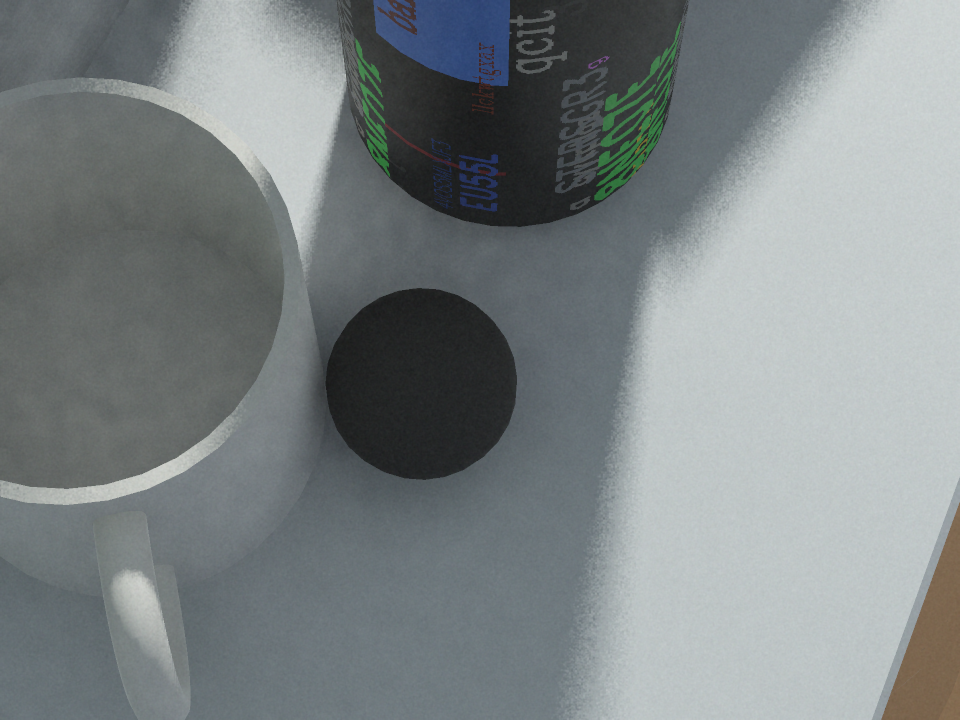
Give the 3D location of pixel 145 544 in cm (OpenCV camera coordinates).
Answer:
(-6.2, 3.4, 43.5)

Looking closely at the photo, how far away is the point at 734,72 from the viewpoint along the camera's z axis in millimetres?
536

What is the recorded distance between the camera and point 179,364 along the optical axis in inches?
20.08

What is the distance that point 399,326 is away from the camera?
18.75 inches

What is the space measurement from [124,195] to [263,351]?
4.5cm

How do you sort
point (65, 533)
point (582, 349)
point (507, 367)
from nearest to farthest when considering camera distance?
point (65, 533) < point (507, 367) < point (582, 349)

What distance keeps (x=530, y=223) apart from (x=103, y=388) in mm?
99

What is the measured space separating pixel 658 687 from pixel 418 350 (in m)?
0.09

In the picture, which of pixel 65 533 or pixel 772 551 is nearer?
pixel 65 533

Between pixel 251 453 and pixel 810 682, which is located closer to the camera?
pixel 251 453

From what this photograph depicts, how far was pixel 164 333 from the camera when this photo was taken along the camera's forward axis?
51.2 cm

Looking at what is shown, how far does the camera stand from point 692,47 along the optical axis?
1.766 ft

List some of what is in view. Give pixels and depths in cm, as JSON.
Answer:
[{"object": "ball", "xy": [421, 383], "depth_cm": 47.2}]

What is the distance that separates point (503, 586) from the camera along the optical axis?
1.636ft

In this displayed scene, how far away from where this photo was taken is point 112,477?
0.50 metres

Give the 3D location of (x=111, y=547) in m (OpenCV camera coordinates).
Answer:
(-0.067, 0.034, 0.432)

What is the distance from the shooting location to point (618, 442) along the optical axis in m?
0.51

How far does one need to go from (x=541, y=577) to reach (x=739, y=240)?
3.48 inches
